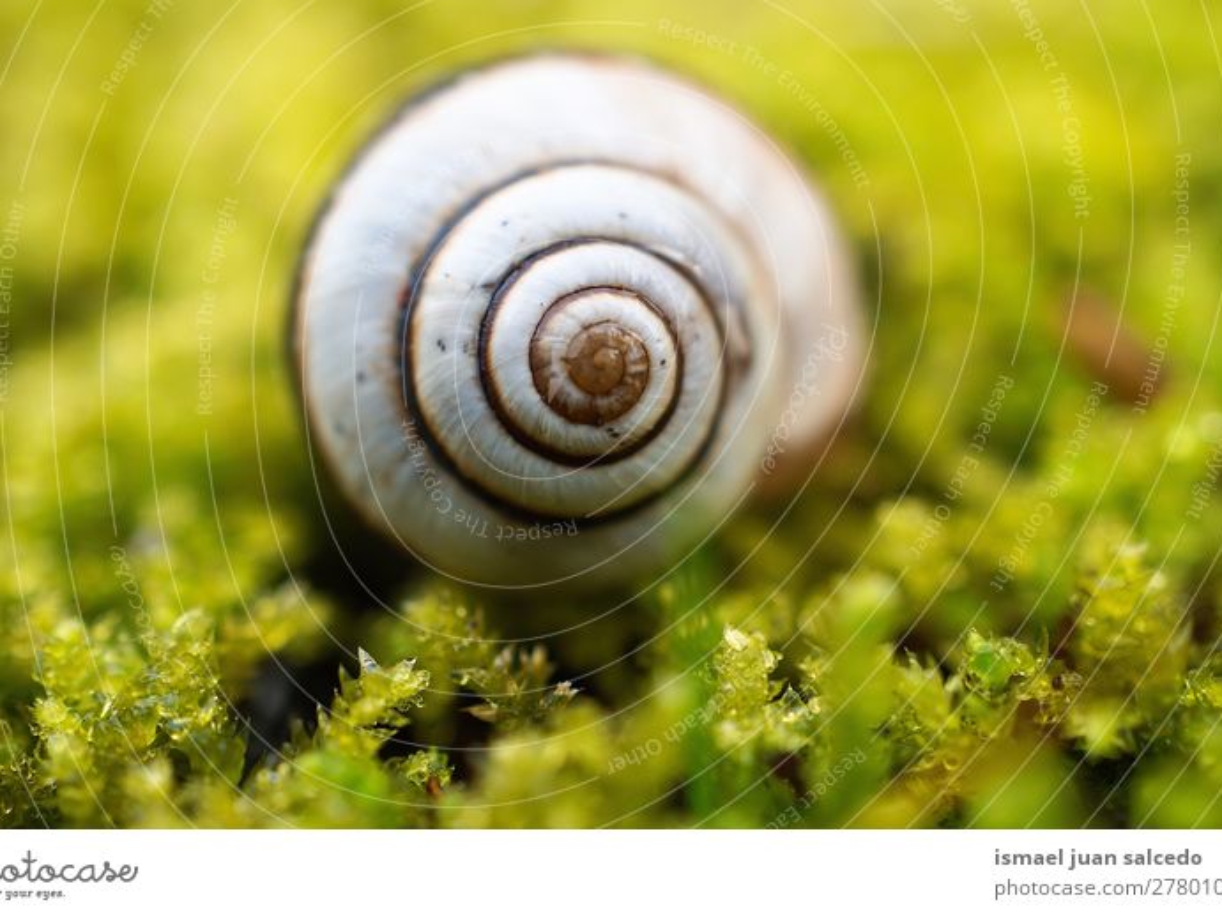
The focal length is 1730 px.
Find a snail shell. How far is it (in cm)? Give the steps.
Location: (570, 320)
Opposite edges: (310, 411), (830, 225)
Apparent size = √((830 - 310)² + (411 - 225)²) = 552 px
Real size ≈ 1.6 cm
Distance from the camera = focal length · real size / apparent size = 1730 · 1.6 / 552 = 5.0 cm
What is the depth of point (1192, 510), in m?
0.055
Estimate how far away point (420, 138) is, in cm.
5.1
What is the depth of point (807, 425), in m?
0.056
